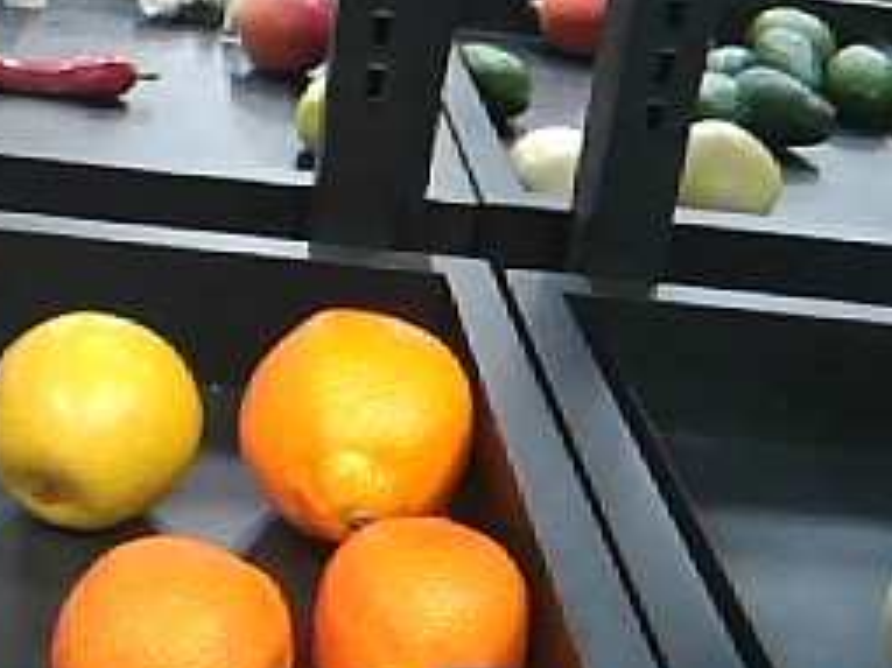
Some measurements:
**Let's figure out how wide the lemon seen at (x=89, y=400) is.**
About 8.3 cm

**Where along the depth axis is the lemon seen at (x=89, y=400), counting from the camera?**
About 64.1 cm

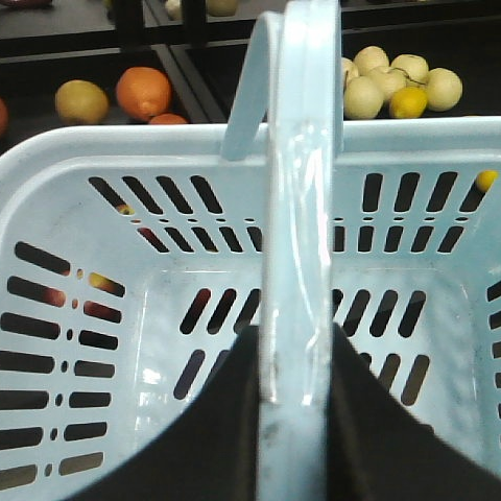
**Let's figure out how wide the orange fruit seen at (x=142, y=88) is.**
About 8.7 cm

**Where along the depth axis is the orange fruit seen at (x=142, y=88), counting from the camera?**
About 86.0 cm

